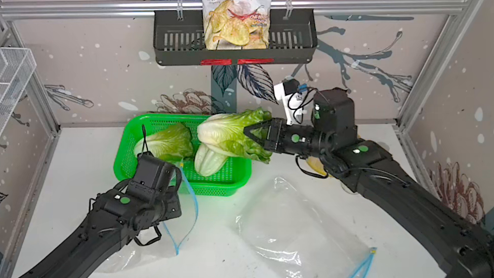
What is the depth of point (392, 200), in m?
0.54
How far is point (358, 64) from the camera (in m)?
1.15
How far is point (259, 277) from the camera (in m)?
0.90
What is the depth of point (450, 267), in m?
0.45
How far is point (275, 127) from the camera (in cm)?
69.6
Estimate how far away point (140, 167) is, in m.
0.65
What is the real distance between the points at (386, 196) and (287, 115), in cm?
24.3
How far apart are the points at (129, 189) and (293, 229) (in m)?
0.48
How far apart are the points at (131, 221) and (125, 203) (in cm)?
3.2
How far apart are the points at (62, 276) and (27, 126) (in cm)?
80.7
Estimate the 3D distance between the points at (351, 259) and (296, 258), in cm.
14.7
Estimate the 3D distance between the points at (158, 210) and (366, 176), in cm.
36.6
